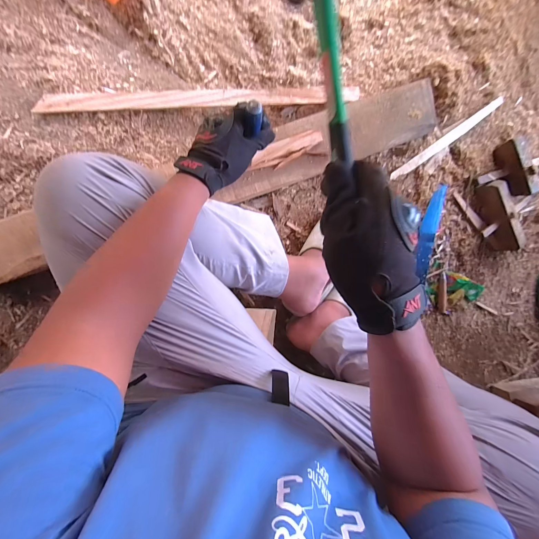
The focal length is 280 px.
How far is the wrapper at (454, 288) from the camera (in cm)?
75.0
